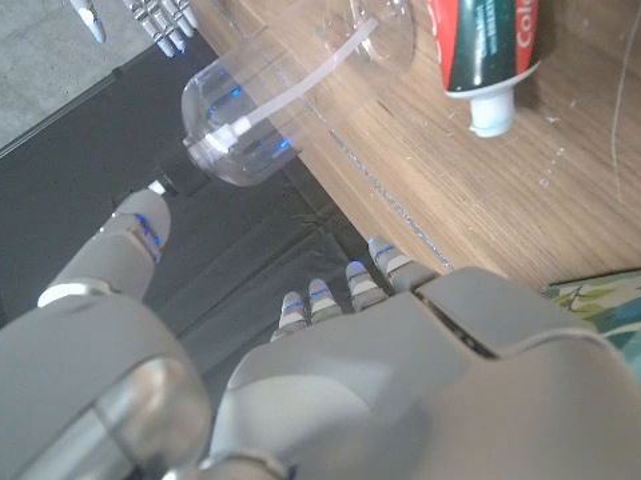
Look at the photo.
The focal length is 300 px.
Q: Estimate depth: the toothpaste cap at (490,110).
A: The toothpaste cap at (490,110) has a depth from the camera of 0.134 m.
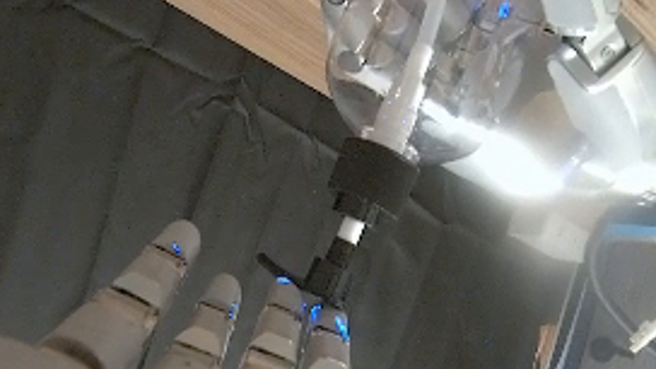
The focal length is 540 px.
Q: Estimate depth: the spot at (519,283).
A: The spot at (519,283) has a depth from the camera of 1.002 m.
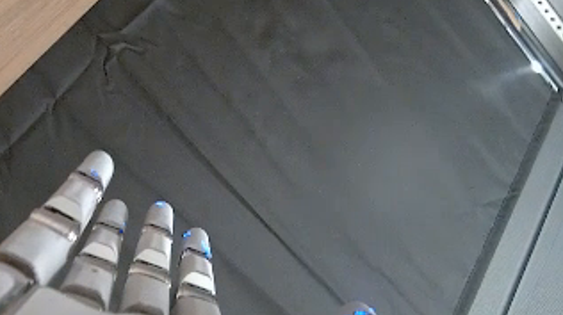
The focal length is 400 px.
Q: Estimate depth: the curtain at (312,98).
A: The curtain at (312,98) has a depth from the camera of 0.768 m.
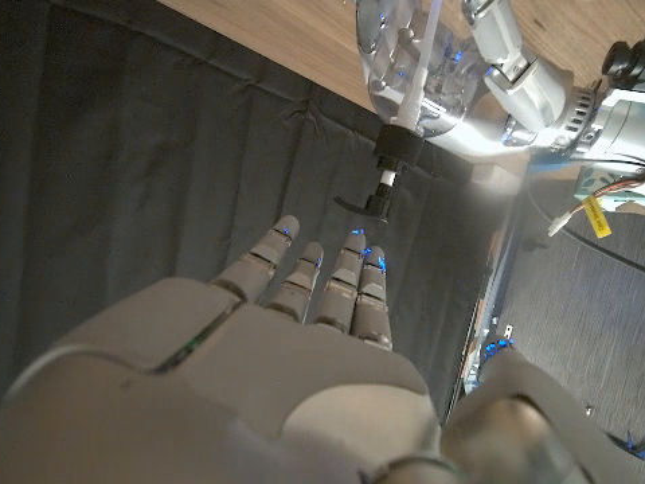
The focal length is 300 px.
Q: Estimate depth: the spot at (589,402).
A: The spot at (589,402) has a depth from the camera of 1.445 m.
